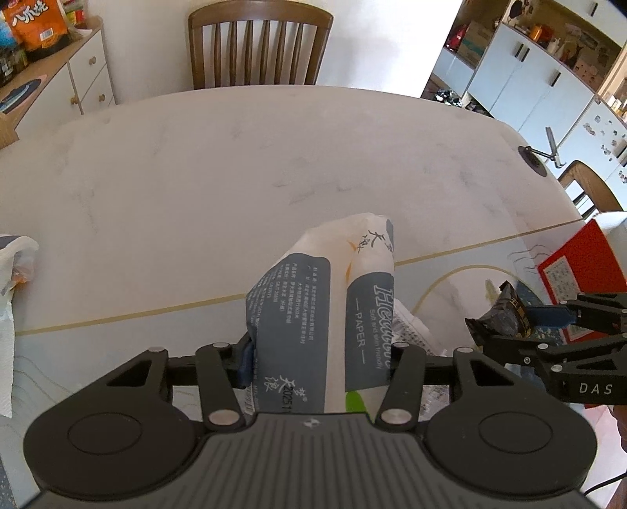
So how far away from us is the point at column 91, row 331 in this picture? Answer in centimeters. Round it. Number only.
17
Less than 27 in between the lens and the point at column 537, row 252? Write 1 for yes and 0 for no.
1
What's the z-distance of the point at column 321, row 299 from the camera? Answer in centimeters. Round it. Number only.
11
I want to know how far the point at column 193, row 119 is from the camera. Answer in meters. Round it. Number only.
0.30
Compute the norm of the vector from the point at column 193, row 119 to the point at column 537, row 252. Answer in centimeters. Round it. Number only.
47
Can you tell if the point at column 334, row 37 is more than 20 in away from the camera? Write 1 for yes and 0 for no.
1
